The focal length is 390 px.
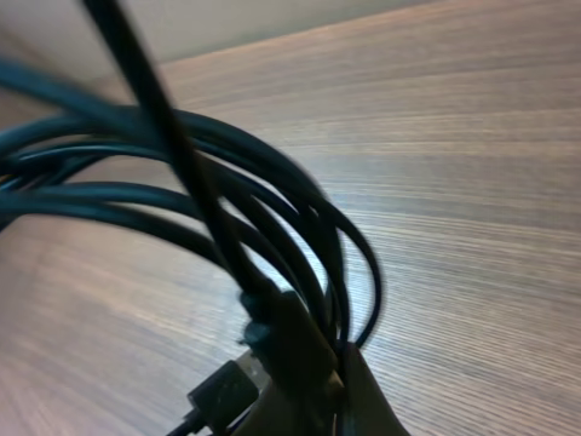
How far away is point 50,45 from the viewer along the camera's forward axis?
2.552ft

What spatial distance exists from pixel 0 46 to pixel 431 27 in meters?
0.799

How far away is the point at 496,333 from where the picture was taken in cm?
22.8

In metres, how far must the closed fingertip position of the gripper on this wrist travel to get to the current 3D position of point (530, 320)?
0.186

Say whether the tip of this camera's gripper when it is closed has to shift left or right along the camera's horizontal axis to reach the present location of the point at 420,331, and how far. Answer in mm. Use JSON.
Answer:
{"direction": "right", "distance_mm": 79}

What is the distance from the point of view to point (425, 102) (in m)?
0.331

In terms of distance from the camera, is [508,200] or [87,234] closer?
[508,200]

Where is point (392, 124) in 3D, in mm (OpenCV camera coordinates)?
(92, -84, 343)

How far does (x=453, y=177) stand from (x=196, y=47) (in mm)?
487

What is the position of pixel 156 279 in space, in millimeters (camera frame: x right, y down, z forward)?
(-143, 66, 437)

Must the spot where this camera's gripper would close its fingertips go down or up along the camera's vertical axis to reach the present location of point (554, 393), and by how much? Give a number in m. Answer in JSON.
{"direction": "down", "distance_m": 0.060}

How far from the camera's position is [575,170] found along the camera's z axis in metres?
0.240

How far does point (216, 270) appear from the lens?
390 mm

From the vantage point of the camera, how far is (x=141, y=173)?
58.3 cm

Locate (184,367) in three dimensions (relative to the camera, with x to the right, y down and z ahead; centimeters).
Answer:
(-9.4, 13.4, 36.1)

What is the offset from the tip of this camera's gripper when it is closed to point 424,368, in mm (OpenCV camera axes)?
(78, 62, 149)

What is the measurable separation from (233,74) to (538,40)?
365 millimetres

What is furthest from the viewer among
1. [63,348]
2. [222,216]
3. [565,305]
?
[63,348]

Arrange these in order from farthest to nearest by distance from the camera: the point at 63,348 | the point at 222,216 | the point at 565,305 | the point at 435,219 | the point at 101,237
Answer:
the point at 101,237
the point at 63,348
the point at 435,219
the point at 565,305
the point at 222,216

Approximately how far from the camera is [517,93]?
286 millimetres

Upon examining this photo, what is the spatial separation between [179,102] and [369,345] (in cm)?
46.0

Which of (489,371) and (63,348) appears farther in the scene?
(63,348)

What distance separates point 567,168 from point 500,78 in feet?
0.324

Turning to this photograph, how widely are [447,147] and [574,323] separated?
0.154 meters

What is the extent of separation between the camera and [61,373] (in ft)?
1.522

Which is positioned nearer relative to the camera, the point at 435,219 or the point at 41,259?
the point at 435,219

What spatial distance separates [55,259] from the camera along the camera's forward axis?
59.1cm
